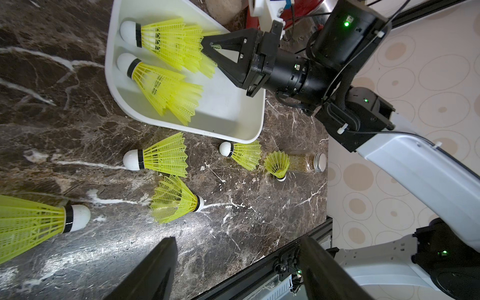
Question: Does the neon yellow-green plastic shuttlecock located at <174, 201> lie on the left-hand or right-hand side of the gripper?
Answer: left

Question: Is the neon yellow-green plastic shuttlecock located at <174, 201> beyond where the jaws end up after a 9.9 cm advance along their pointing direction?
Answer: Yes

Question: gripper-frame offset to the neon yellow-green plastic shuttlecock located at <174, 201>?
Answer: Left: 10.4 cm, down: 10.8 cm, forward: 14.8 cm

